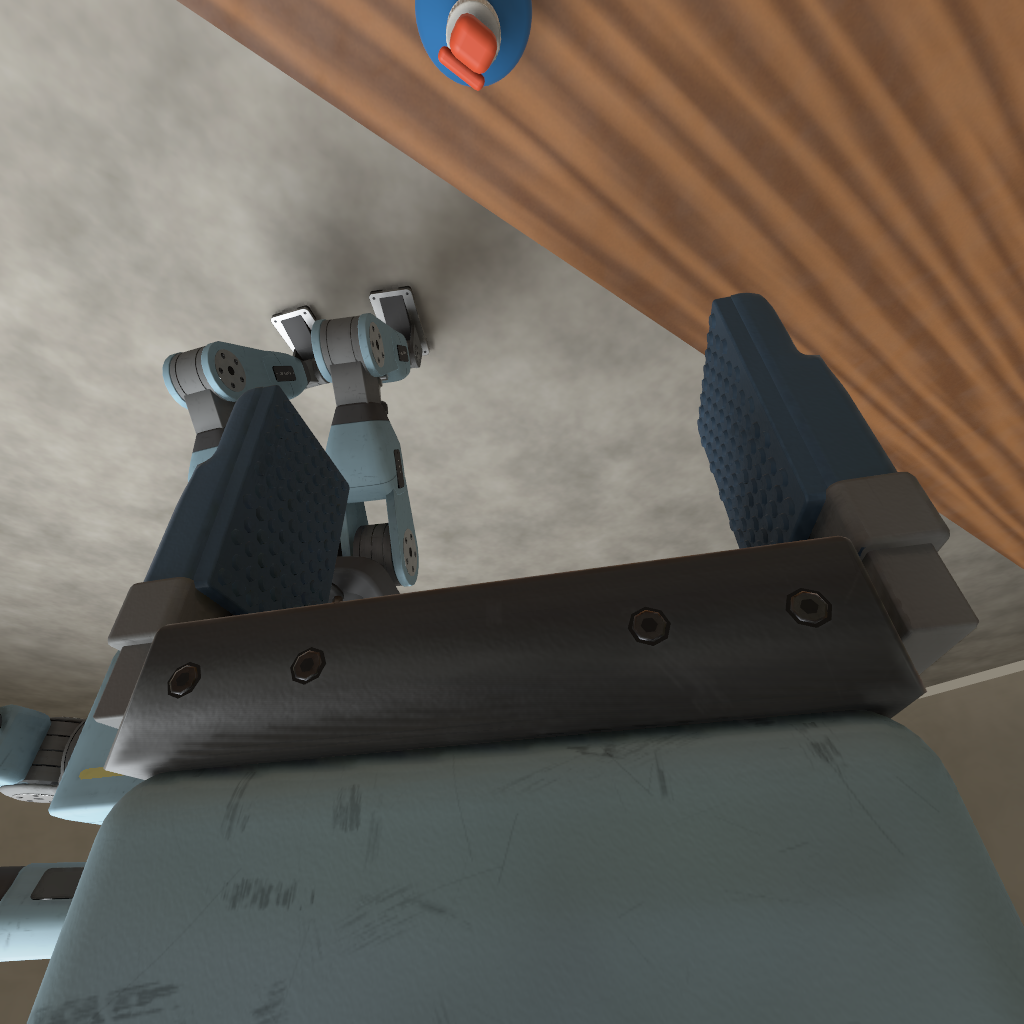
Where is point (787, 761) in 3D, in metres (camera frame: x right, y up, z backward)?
(0.027, -0.024, -0.051)

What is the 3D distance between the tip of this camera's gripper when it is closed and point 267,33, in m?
0.645

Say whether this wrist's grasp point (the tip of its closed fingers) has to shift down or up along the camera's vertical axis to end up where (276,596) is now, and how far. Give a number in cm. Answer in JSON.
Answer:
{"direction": "down", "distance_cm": 4.2}

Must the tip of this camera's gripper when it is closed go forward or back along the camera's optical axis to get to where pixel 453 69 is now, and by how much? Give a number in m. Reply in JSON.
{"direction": "forward", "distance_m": 0.237}

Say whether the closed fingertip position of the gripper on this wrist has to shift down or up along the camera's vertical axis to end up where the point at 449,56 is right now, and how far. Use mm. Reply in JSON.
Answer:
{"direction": "up", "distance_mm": 284}

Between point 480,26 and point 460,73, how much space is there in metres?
0.029

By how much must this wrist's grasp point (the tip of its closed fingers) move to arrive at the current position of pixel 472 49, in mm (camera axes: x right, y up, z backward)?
(-24, 281, -223)

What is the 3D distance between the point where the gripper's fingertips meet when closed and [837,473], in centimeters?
7.5

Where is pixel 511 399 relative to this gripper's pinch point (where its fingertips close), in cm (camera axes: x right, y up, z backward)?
(0.1, 37.2, -174.8)

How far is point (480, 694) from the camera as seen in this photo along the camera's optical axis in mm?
62

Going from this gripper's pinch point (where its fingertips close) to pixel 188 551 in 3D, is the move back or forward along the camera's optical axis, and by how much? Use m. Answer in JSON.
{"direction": "back", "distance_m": 0.036}

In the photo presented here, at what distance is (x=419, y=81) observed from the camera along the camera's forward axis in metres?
0.561

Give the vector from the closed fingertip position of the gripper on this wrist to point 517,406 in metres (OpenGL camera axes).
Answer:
(0.022, 0.353, -1.775)

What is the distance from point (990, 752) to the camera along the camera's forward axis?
447.3 centimetres

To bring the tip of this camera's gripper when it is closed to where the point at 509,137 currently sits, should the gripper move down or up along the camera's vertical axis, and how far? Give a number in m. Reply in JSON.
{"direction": "up", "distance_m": 0.401}

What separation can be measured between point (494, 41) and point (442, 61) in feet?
0.123

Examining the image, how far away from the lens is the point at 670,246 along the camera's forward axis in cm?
71.2

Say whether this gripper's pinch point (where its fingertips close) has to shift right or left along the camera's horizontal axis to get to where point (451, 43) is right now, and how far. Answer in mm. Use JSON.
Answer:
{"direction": "left", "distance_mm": 38}

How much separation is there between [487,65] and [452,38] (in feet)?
0.087

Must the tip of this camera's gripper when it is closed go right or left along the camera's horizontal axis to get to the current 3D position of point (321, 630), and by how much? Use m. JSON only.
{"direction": "left", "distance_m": 0.023}
